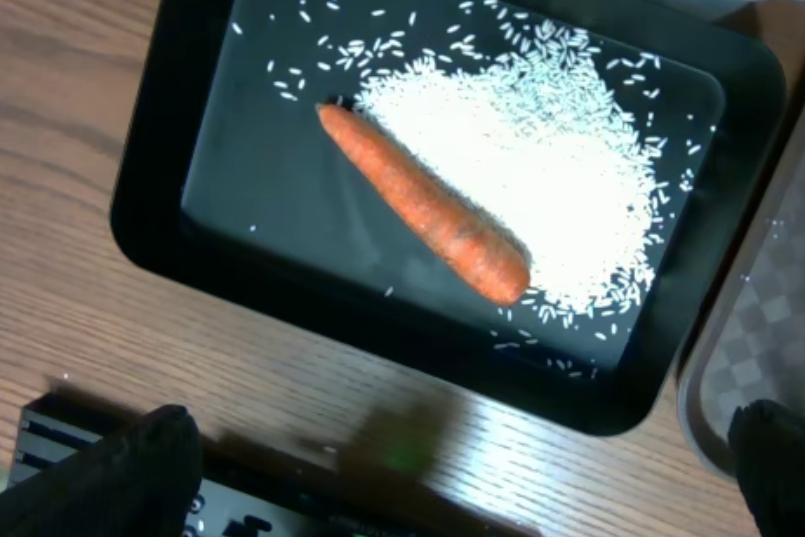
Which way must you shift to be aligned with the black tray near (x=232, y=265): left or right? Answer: left
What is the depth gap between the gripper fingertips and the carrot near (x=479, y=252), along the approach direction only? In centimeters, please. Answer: 16.5 cm
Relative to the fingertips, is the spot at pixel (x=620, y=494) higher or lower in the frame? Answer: lower
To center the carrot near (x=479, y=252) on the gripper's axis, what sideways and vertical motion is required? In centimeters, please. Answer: right by 0.9 cm, down by 5.3 cm
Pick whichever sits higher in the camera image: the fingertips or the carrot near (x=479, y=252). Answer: the carrot near (x=479, y=252)
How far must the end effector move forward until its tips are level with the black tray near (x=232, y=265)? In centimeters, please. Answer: 19.4 cm
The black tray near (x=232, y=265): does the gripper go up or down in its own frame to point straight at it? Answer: down
